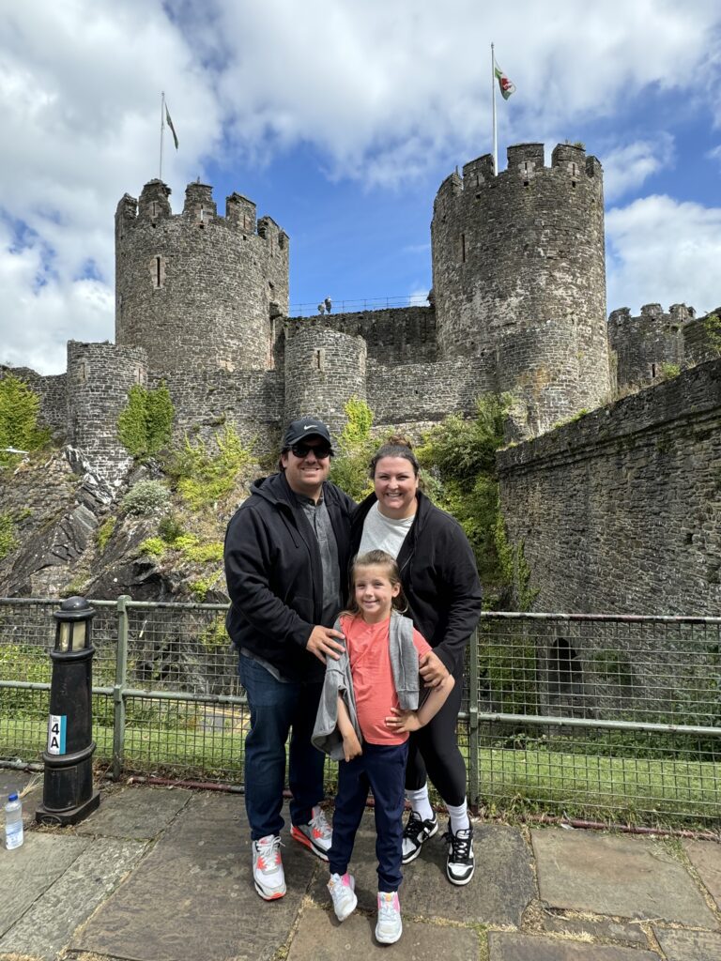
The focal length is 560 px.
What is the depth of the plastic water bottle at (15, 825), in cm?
295.3
